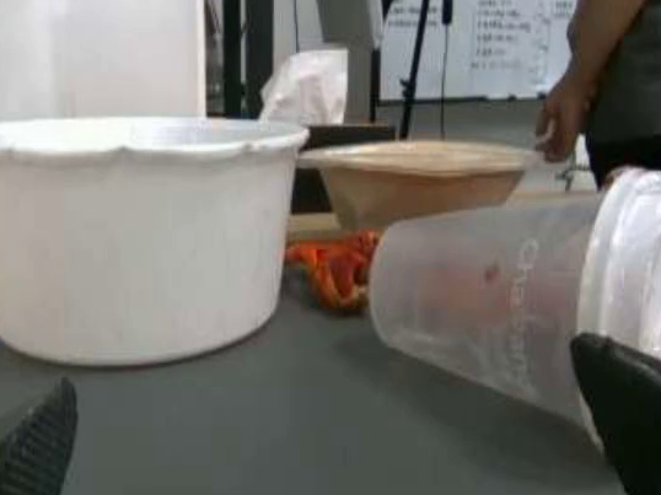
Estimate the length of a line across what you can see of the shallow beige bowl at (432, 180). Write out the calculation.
Actual size ≈ 16.1 cm
Edges: (327, 190), (524, 172)
Apparent size = √((524 - 327)² + (190 - 172)²) = 198 px
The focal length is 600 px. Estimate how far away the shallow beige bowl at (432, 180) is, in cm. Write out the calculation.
Distance from the camera = focal length · actual size / apparent size = 600 · 16.1 / 198 = 48.8 cm
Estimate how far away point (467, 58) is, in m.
2.370
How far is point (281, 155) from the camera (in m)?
0.336
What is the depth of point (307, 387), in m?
0.311
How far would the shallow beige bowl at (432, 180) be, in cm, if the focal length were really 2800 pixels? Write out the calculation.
Distance from the camera = focal length · actual size / apparent size = 2800 · 16.1 / 198 = 227.7 cm
